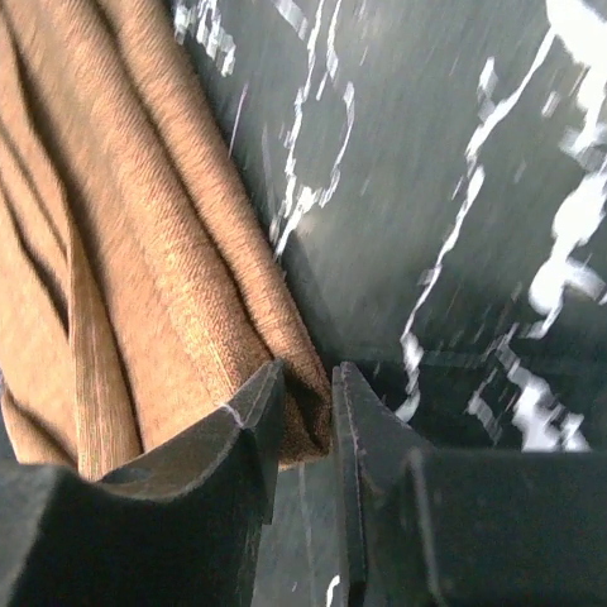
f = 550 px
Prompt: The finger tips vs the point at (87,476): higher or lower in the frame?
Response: higher

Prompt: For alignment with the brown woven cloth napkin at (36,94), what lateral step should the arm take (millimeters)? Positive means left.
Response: +95

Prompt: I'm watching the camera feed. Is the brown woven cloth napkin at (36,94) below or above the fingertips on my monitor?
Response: above

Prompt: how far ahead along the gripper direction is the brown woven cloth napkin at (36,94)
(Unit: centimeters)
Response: 9.9

